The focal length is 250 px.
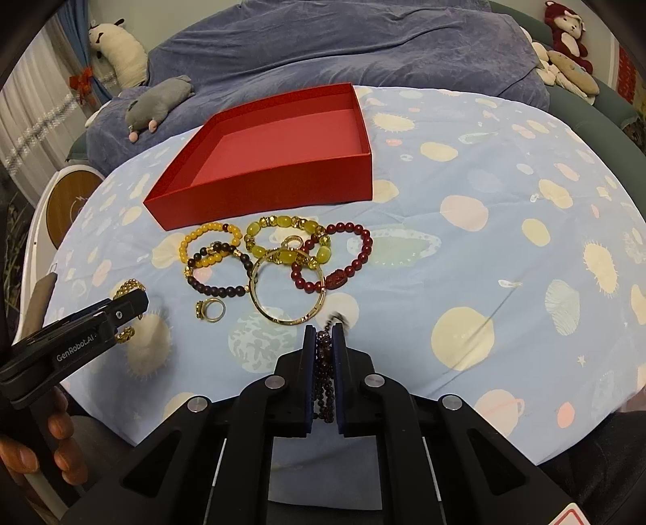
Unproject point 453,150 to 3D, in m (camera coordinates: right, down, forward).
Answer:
(0.156, -0.147, 0.249)

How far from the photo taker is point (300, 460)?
0.384 ft

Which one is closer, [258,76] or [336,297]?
[336,297]

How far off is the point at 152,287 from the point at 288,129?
0.950ft

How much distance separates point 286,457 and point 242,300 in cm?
12.0

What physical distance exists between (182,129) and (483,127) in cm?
105.3

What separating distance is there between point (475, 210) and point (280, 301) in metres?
0.187

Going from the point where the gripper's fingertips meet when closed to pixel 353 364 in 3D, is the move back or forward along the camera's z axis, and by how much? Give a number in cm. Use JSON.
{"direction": "back", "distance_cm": 4.3}

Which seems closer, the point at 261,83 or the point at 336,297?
the point at 336,297

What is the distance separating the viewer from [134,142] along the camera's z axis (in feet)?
2.673

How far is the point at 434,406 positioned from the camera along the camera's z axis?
0.065m

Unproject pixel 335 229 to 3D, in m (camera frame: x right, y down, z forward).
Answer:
(0.009, -0.035, 0.206)

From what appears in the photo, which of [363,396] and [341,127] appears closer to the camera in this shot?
[363,396]

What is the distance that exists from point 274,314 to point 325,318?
0.122 feet

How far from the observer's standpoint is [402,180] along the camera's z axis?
0.749ft

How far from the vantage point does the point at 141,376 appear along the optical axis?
0.532 ft

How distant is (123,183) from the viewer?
410mm

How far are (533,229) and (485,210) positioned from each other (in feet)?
0.181

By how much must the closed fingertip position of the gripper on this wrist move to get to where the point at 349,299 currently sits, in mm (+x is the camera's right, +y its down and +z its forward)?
(16, -18, 43)

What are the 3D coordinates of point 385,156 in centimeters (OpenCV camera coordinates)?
(6.8, -13.0, 25.5)

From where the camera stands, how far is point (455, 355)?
136 millimetres

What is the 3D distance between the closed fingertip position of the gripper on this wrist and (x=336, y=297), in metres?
0.050

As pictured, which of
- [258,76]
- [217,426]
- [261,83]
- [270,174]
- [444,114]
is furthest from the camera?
[258,76]

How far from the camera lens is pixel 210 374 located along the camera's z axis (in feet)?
0.516

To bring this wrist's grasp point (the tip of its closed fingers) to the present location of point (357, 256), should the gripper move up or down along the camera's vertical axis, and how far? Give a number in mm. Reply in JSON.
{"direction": "up", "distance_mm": 48}

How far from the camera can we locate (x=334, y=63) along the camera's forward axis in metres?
0.734

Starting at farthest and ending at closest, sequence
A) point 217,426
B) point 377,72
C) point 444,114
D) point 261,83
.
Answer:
1. point 261,83
2. point 377,72
3. point 444,114
4. point 217,426
